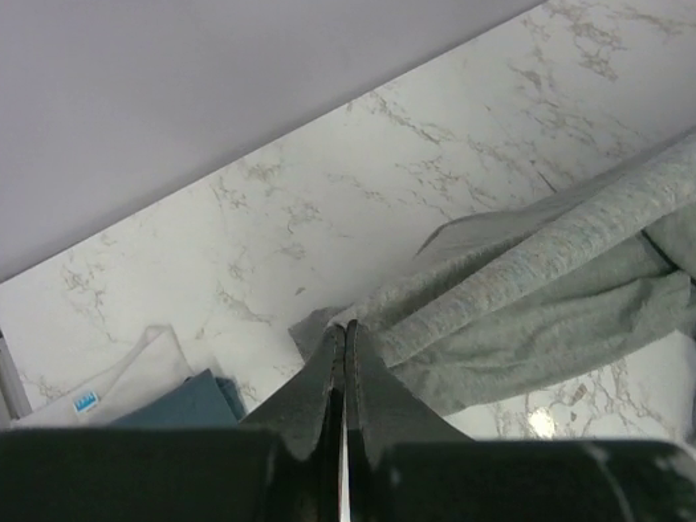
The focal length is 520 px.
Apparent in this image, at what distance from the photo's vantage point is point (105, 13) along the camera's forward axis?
36.7cm

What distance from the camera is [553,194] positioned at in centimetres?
56.9

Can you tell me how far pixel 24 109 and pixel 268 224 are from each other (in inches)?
9.68

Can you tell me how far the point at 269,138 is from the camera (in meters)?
0.60

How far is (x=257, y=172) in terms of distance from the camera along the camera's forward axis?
58.7cm

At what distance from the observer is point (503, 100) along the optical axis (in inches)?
23.97

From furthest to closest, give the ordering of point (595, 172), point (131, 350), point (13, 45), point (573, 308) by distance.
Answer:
point (595, 172)
point (131, 350)
point (573, 308)
point (13, 45)

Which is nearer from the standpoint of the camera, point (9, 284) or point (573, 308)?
point (573, 308)

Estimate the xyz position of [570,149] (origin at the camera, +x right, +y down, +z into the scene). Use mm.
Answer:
(252, -127, 586)

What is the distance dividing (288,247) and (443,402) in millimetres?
225

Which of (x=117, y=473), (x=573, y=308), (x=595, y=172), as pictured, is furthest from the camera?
(x=595, y=172)

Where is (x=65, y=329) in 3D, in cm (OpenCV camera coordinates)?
(-29.3, 7.1, 53.6)

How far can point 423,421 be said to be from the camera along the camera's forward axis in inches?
3.15

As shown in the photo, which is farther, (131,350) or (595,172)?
(595,172)

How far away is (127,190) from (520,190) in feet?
1.39

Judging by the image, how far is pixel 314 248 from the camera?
0.56m

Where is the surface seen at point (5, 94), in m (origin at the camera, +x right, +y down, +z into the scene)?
(-0.250, -0.122, 0.380)

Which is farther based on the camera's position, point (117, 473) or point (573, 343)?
point (573, 343)

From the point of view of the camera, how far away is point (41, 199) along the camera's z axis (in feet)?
1.61

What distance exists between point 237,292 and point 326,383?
0.46 metres

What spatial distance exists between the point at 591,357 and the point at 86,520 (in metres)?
0.53

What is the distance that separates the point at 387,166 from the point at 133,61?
0.28 metres

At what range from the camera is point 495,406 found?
0.50m
